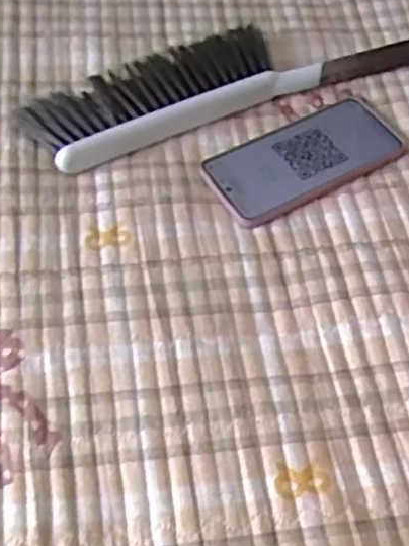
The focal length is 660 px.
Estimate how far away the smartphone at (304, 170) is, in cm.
56.5
